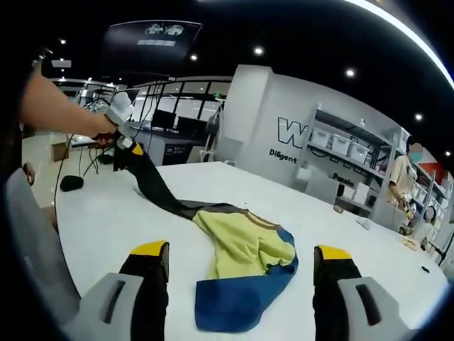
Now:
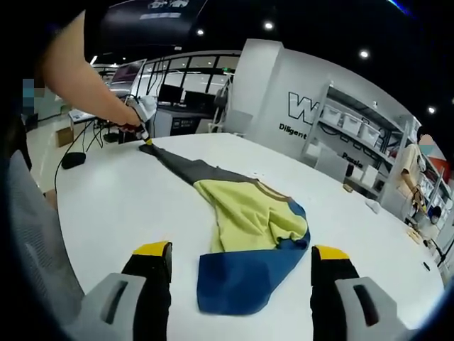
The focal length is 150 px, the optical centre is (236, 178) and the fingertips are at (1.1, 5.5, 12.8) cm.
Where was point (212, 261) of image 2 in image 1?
[208, 286]
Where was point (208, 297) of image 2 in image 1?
[205, 317]
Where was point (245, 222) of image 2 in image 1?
[237, 252]
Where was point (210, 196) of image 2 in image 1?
[207, 228]
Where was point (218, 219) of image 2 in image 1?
[216, 250]
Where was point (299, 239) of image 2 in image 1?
[287, 264]
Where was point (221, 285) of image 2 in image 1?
[217, 306]
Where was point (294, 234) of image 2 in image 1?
[283, 260]
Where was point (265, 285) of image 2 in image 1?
[256, 307]
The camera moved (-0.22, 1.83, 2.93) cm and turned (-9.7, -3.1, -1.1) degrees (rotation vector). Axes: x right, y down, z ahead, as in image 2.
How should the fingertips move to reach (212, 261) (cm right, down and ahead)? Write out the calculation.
Match in image 1: (208, 286)
Lens distortion: too large to triangulate
Estimated depth ≈ 17.6 cm
Right of the camera ≈ -3.1 cm
Down from the camera ≈ 11.1 cm
Offset = (right, down, depth) - fingertips = (-3.1, 11.1, 17.6) - (1.1, 5.5, 12.8) = (-4.2, 5.6, 4.8) cm
If I closed now, would that point be between the fingertips? no
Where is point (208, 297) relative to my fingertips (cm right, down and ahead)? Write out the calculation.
Match in image 1: (205, 317)
Lens distortion: too large to triangulate
Estimated depth ≈ 14.0 cm
Right of the camera ≈ -3.4 cm
Down from the camera ≈ 14.8 cm
Offset = (right, down, depth) - fingertips = (-3.4, 14.8, 14.0) - (1.1, 5.5, 12.8) = (-4.5, 9.3, 1.2) cm
If I closed now, would that point be between the fingertips? no
